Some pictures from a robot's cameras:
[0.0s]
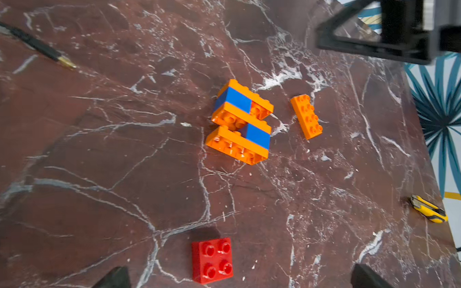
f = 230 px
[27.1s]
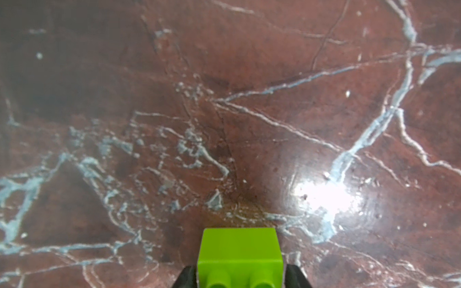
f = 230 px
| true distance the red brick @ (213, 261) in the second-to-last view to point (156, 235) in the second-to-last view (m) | 0.053 |
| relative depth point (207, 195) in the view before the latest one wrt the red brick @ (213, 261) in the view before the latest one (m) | 0.036 |
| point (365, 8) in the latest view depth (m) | 0.077 |
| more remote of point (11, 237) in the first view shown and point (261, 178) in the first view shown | point (261, 178) in the first view shown |
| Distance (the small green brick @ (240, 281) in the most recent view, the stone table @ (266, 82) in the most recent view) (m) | 0.069 |
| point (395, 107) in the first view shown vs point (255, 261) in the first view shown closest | point (255, 261) in the first view shown |
